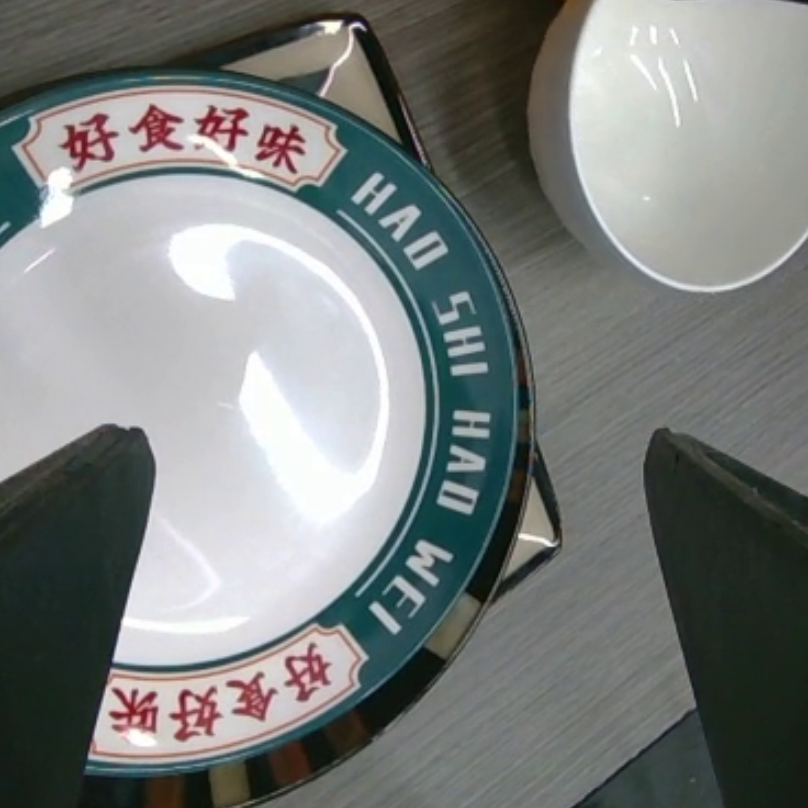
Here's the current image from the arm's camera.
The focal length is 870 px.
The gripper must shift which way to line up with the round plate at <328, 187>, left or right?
left

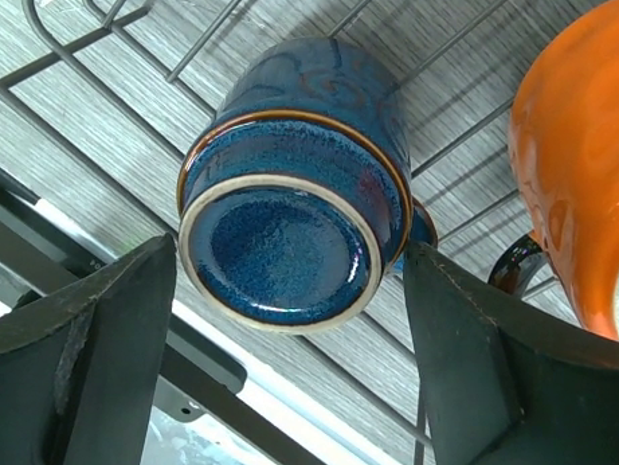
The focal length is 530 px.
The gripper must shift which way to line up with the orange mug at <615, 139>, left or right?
right

